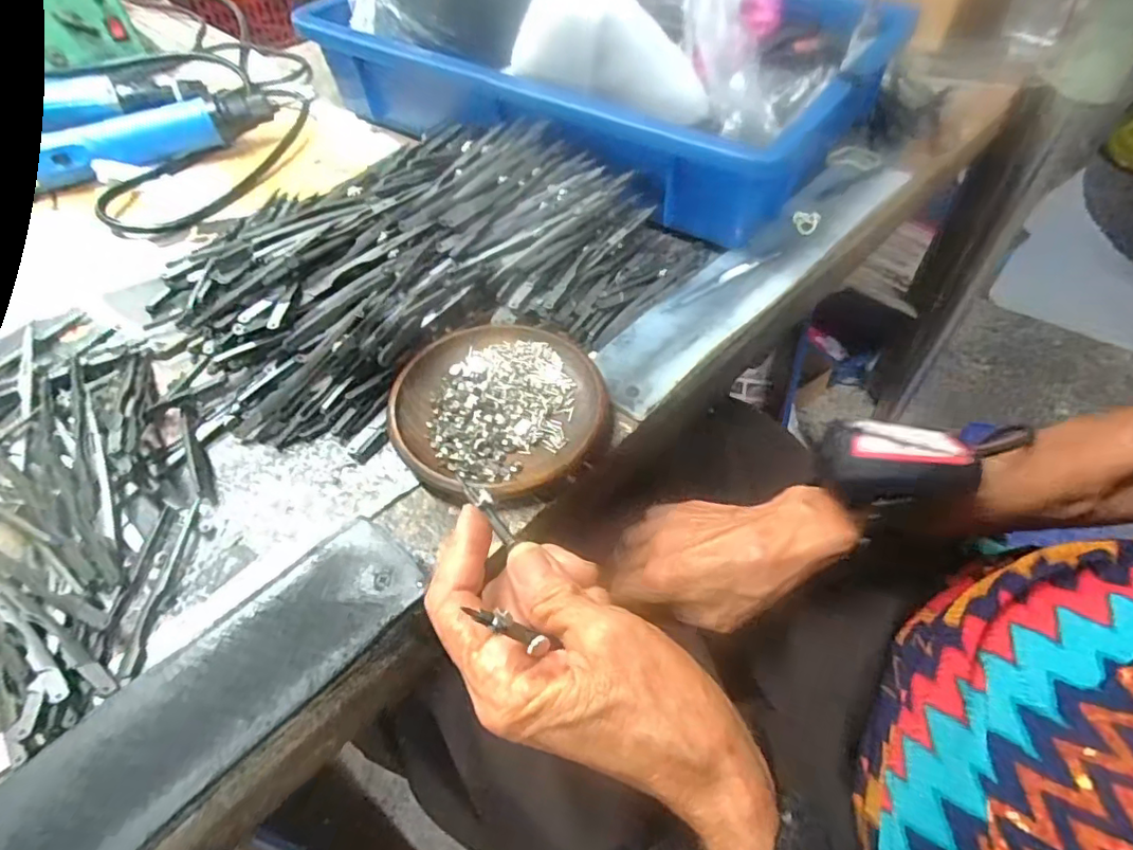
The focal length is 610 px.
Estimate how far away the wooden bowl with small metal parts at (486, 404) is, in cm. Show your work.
Edges: (385, 413), (614, 413)
Real span: about 12.7 cm
Apparent span = 614 - 385 = 229 px
Distance from the camera = focal length * real span / apparent span = 610 * 12.7 / 229 = 33.8 cm
